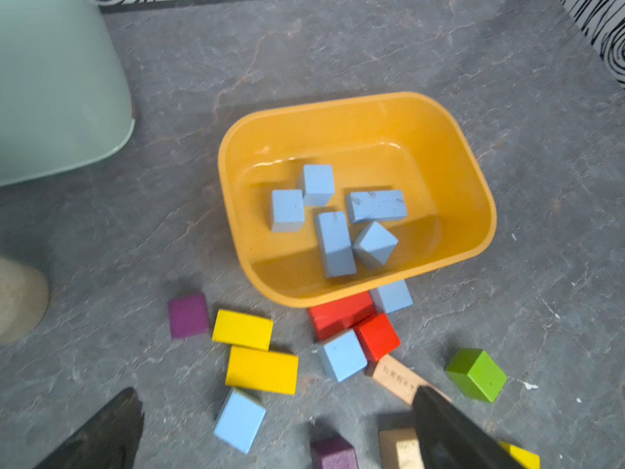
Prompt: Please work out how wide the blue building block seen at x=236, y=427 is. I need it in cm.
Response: I'd put it at 3.1 centimeters.

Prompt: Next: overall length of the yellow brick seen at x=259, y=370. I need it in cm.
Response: Approximately 5.8 centimeters.

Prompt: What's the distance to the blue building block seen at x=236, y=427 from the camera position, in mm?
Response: The depth is 218 millimeters.

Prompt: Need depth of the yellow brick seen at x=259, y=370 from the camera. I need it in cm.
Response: Maybe 24.7 centimeters.

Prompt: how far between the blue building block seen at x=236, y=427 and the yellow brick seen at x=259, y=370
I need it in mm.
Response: Somewhere around 42 millimeters.

